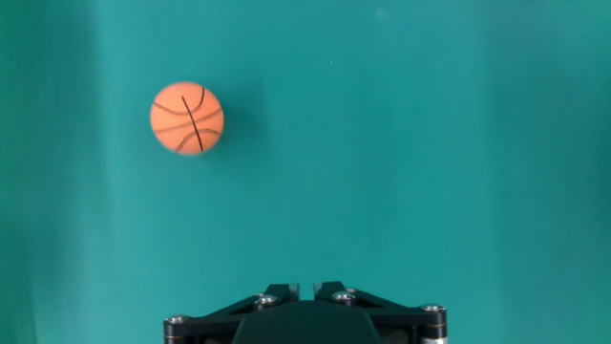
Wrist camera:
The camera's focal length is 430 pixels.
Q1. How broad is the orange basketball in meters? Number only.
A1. 0.059

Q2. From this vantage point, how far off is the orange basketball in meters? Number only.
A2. 0.356

